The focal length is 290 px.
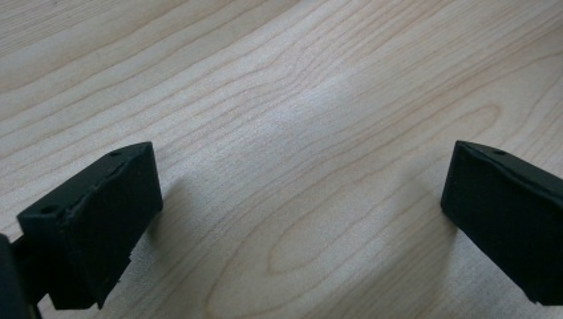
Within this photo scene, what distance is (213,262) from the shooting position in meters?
0.090

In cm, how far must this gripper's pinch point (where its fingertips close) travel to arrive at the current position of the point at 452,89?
6.6

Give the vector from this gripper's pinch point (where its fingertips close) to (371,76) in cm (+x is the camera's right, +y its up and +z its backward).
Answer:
(2.7, 3.6, -0.6)

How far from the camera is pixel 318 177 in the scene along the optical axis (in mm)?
101

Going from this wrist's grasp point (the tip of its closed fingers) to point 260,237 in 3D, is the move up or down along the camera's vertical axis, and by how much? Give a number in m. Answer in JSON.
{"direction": "down", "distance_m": 0.023}

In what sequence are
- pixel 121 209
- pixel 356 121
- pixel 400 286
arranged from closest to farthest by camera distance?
1. pixel 121 209
2. pixel 400 286
3. pixel 356 121

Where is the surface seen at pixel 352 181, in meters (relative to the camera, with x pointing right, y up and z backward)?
(0.025, -0.008, -0.100)

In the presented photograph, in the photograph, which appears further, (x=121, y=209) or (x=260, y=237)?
(x=260, y=237)

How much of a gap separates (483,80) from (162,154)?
0.427 feet

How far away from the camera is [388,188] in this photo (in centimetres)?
9.9

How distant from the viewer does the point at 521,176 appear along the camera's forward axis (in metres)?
0.064

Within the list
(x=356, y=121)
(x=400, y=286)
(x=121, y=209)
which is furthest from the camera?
(x=356, y=121)

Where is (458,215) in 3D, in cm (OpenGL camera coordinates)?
(5.0, -1.6, -8.1)

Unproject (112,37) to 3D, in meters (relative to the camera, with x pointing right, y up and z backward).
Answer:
(-0.073, 0.053, -0.124)

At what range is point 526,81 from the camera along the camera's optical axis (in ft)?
0.383

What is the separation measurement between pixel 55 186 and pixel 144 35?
0.071 metres

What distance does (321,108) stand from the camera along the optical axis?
11.1 centimetres

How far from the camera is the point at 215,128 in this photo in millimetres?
108

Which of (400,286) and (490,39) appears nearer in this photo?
(400,286)

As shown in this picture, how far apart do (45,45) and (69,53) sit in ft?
0.039

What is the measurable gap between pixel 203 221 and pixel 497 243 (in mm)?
82

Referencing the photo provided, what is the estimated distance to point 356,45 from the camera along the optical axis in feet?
0.404

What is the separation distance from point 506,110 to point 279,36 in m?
0.096

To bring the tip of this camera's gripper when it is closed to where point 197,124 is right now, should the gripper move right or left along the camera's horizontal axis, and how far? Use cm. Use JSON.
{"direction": "left", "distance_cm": 4.2}

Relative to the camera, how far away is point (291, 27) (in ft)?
0.416

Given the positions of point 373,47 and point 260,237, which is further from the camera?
point 373,47

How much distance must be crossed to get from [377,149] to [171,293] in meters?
0.083
